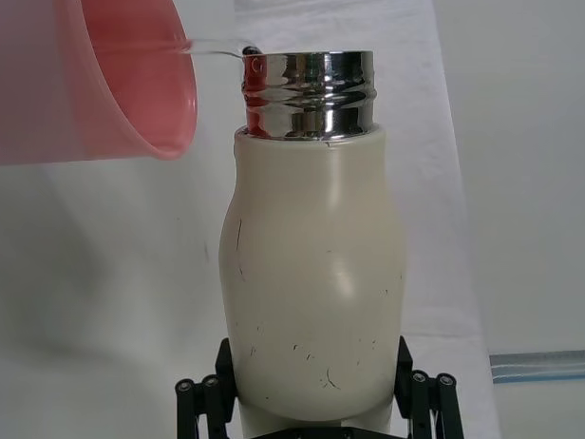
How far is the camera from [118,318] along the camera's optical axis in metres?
0.217

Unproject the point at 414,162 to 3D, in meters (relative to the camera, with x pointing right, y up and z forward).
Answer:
(0.180, 0.083, 0.550)

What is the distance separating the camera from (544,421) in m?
0.675

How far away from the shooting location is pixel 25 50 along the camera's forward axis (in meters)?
0.091

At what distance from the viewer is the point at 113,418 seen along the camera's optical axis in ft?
0.658

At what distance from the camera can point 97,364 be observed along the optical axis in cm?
19.5

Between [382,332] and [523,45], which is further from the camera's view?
[523,45]

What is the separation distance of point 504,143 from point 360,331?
2.279 feet

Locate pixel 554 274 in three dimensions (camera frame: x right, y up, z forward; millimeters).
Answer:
(491, -103, 686)

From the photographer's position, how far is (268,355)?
13.7 centimetres

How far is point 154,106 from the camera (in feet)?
0.475

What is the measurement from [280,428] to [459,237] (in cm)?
45.9

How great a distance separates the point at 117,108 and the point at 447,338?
1.728 ft

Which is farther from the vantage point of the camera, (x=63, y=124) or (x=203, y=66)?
(x=203, y=66)

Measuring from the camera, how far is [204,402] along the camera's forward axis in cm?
14.8

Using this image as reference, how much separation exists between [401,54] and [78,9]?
57.4cm

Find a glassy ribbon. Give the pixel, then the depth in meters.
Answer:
(215,51), 0.455 meters

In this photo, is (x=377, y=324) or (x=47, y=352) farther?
(x=47, y=352)
